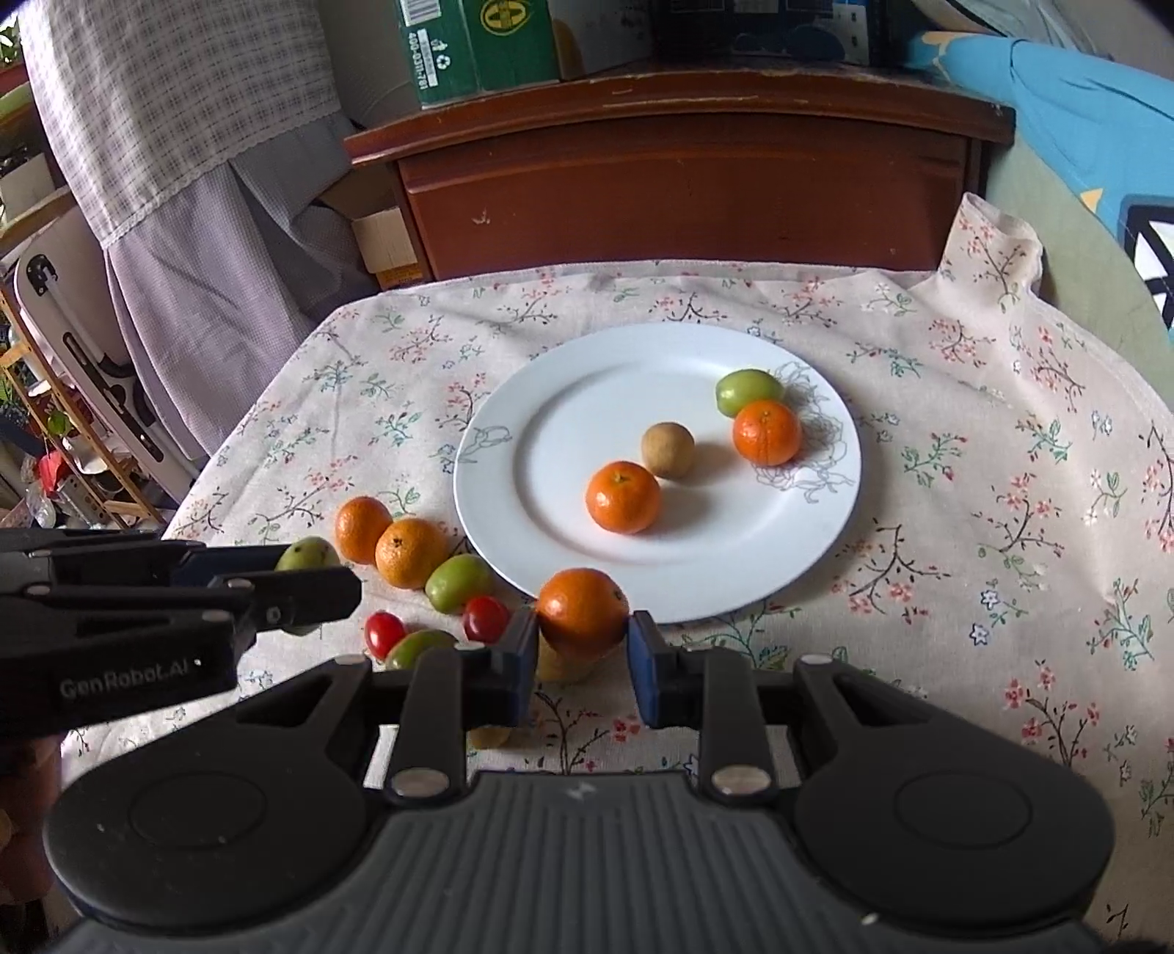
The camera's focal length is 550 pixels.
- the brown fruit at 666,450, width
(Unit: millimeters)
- approx. 26 millimeters
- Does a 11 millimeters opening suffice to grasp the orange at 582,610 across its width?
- no
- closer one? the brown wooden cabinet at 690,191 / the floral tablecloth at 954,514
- the floral tablecloth
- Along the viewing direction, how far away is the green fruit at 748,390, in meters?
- approx. 0.264 meters
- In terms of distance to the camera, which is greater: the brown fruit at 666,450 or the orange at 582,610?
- the brown fruit
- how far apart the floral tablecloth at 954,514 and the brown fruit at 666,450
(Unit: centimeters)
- approx. 14.8 centimeters
